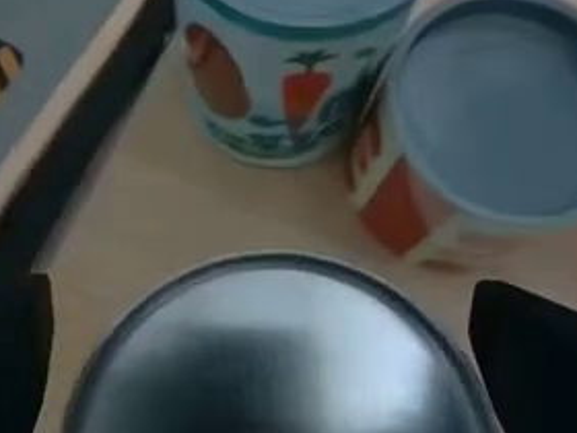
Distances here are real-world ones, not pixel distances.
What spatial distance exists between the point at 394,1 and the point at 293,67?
0.028 metres

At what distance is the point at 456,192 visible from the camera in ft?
0.539

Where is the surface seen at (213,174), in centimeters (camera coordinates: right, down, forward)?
(-2.5, -1.4, 21.9)

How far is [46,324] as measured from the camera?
0.097 m

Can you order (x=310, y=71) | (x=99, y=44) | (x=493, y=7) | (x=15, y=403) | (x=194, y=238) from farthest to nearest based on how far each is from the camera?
1. (x=99, y=44)
2. (x=194, y=238)
3. (x=493, y=7)
4. (x=310, y=71)
5. (x=15, y=403)

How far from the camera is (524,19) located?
0.609 ft

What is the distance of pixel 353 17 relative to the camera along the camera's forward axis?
0.475 feet

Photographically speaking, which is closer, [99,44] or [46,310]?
[46,310]

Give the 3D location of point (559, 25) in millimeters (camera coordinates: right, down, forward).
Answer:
(71, -51, 184)

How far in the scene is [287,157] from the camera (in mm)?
213

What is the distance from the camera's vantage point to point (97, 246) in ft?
0.679

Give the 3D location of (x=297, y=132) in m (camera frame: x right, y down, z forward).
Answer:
(0.002, -0.024, 0.196)

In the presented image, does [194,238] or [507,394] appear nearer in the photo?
[507,394]

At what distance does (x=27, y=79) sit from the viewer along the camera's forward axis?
4.339 ft

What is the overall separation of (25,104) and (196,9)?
4.176ft

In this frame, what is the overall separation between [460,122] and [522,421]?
0.313 ft

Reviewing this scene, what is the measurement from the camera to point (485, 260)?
20.8 cm

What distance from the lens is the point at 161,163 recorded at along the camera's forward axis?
0.217m

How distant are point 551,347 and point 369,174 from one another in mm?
110

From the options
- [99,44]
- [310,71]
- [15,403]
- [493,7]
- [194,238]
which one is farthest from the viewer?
[99,44]

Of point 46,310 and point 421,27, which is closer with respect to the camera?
point 46,310

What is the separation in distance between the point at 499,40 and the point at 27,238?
0.252 m
